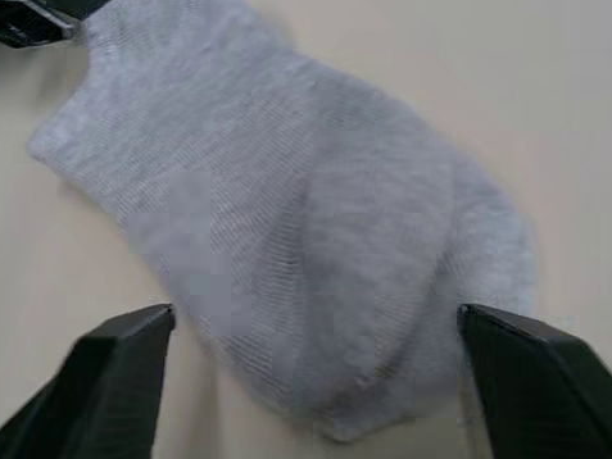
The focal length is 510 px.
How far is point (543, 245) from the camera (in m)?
0.104
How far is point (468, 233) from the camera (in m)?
0.106
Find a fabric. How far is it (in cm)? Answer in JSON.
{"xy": [322, 235], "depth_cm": 10.8}
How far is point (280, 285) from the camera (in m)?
0.118
